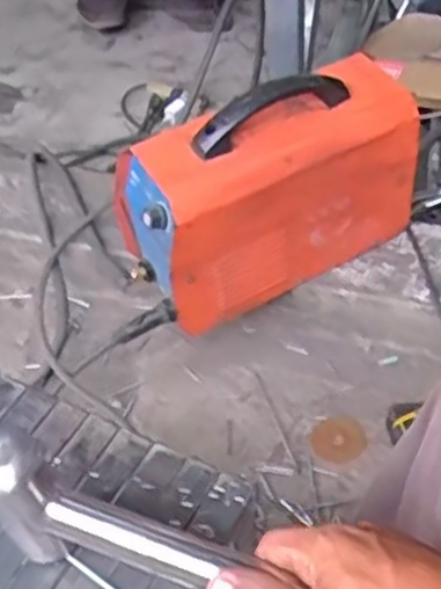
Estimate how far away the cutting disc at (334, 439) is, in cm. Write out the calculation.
Opposite edges: (309, 439), (367, 439)
Actual size: about 6.9 cm
Size in pixels = 367 - 309 = 58 px
Focal length: about 820 px
Distance = focal length * actual size / size in pixels = 820 * 6.9 / 58 = 97.6 cm
